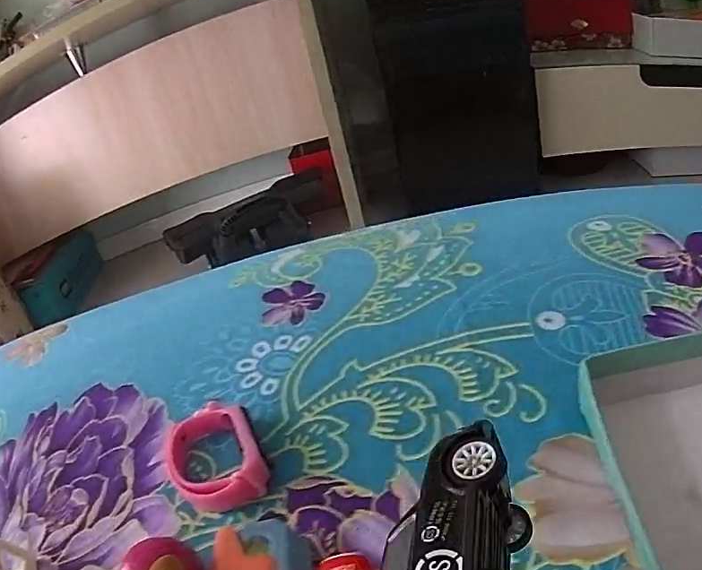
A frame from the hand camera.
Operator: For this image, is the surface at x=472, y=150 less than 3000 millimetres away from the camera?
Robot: Yes.
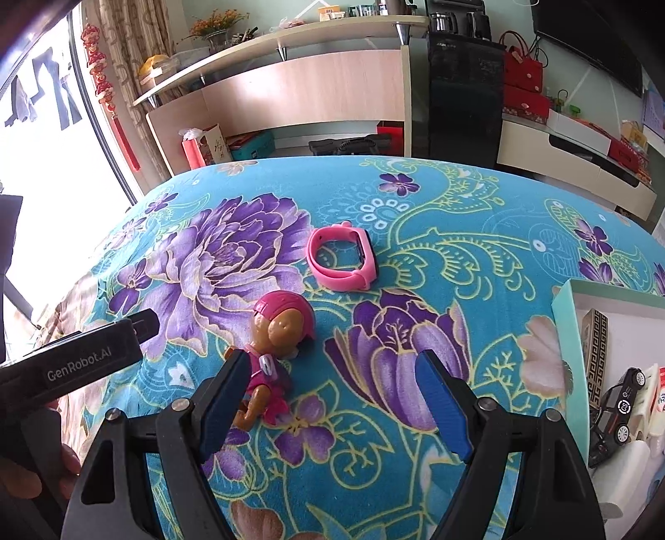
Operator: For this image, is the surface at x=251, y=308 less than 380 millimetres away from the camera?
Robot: Yes.
